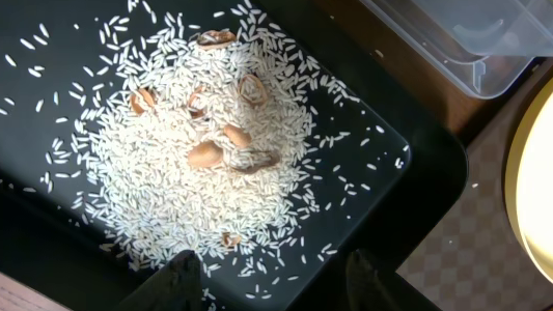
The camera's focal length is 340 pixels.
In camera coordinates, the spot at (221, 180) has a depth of 20 centimetres.
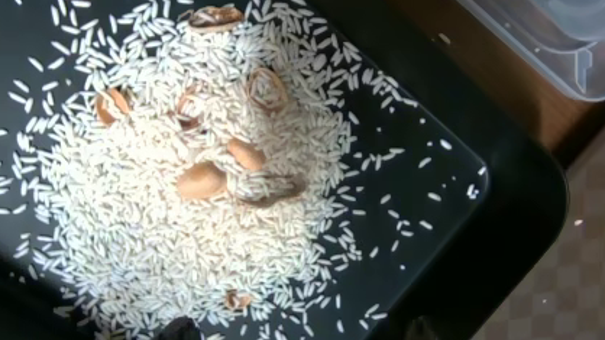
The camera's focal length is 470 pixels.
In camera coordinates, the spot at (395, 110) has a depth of 20 centimetres.
